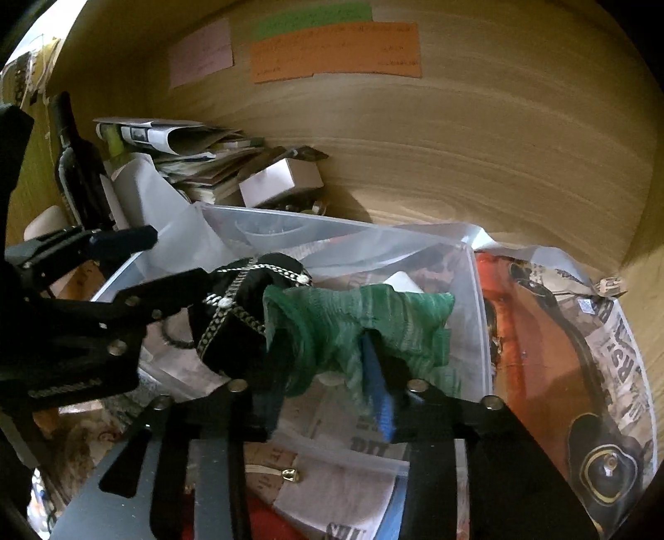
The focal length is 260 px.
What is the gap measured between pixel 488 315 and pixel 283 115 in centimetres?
32.0

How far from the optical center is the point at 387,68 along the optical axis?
0.621 ft

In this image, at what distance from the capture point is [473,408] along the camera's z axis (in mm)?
65

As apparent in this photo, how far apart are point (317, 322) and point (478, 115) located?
0.242 metres

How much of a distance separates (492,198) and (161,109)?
533mm

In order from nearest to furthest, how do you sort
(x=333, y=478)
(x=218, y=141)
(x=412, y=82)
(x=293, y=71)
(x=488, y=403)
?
(x=488, y=403)
(x=333, y=478)
(x=412, y=82)
(x=293, y=71)
(x=218, y=141)

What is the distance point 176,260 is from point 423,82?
0.970ft

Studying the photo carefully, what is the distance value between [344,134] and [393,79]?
0.285ft

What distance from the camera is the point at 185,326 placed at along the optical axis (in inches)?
8.04

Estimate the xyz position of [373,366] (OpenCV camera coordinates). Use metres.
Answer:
(0.019, 0.035, 0.095)

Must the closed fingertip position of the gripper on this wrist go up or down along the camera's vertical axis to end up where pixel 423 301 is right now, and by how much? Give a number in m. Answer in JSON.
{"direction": "up", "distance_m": 0.023}

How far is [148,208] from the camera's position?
0.241 metres

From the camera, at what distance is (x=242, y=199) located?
28.7cm

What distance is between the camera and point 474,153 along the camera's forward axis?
8.17 inches

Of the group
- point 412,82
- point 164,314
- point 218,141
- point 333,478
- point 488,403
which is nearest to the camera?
point 488,403

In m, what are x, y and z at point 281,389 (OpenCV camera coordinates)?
(-0.016, 0.040, 0.084)

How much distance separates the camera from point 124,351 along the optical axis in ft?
0.213

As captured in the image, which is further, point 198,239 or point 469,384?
point 198,239

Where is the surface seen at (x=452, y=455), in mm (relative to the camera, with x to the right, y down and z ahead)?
(32, 46, 48)

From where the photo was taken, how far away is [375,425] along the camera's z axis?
0.145 meters

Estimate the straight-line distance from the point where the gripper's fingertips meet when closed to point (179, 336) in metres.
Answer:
0.148

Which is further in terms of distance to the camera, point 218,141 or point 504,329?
point 218,141

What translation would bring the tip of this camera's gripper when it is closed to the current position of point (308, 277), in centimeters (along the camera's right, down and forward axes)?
(-1.5, -3.5, 7.3)

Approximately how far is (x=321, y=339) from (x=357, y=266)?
5.60 inches

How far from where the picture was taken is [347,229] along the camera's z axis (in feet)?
0.648

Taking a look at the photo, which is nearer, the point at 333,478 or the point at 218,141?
the point at 333,478

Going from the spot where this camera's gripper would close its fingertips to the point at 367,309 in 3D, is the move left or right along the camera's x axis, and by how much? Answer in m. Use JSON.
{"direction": "right", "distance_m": 0.019}
